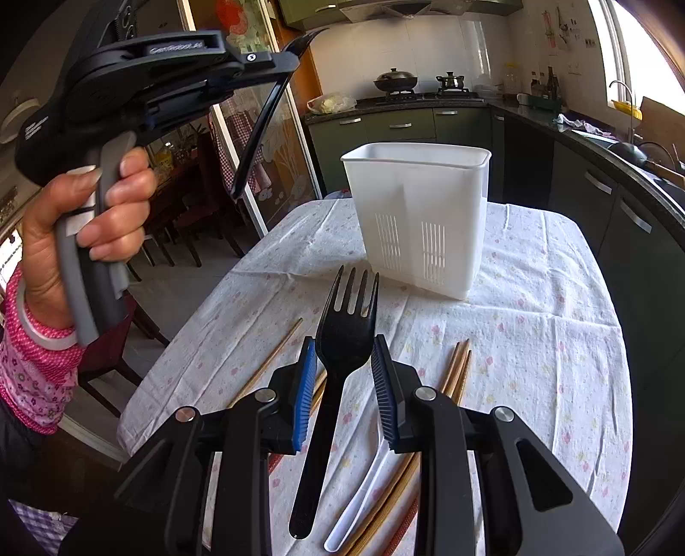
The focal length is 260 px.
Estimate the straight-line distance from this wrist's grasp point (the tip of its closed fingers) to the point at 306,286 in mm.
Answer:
234

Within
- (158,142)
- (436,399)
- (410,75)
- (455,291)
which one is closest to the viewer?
(436,399)

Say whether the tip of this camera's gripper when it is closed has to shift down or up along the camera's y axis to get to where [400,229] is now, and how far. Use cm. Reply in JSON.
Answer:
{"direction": "up", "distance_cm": 9.1}

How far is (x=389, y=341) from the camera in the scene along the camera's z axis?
0.260 metres

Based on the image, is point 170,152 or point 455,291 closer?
point 455,291

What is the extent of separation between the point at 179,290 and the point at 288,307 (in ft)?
6.301

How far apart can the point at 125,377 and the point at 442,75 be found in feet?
9.496

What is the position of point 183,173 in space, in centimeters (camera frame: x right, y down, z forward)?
(-124.6, -87.2, 170.1)

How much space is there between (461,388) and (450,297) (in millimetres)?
115

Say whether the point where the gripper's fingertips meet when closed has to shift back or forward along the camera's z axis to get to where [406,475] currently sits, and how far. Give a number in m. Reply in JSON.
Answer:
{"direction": "forward", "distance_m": 0.028}

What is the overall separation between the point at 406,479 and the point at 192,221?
6.619ft

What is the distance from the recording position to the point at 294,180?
157.4cm

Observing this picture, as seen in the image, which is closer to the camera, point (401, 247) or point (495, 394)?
point (495, 394)

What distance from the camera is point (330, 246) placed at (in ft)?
1.379

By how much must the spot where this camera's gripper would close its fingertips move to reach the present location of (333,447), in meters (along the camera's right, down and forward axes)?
(-0.007, 0.103, 0.063)

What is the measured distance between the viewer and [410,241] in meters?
0.265

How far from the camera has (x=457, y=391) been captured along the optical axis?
0.657 ft

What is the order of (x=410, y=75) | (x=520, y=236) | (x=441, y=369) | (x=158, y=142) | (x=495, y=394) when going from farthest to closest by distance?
(x=158, y=142) > (x=410, y=75) > (x=520, y=236) > (x=441, y=369) > (x=495, y=394)

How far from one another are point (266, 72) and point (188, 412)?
0.609 ft

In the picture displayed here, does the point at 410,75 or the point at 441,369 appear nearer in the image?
the point at 441,369

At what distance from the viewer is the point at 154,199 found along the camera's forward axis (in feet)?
4.733

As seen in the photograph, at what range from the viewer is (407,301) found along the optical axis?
0.968 ft

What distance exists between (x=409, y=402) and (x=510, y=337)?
21.3 cm

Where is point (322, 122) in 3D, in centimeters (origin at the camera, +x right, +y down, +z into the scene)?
(-12.0, -110.0, 158.0)

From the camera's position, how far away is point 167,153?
1.818 metres

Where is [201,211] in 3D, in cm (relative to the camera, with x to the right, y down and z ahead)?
(-102.9, -52.9, 172.4)

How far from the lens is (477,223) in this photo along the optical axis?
8.09 inches
